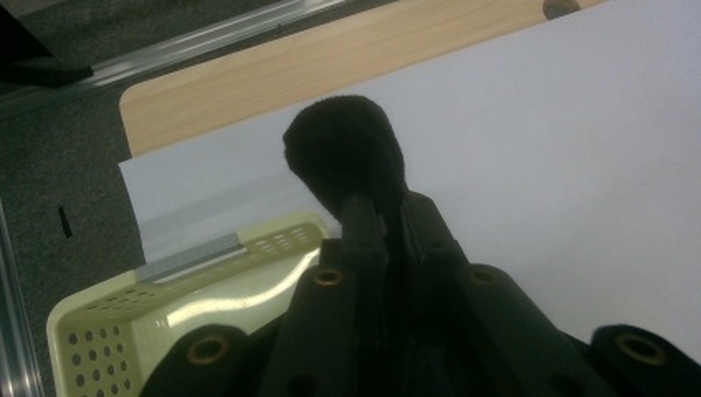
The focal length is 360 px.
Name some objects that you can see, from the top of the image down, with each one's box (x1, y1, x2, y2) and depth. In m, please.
- white paper sheet: [122, 0, 701, 361]; 0.381 m
- light green plastic basket: [46, 213, 327, 397]; 0.298 m

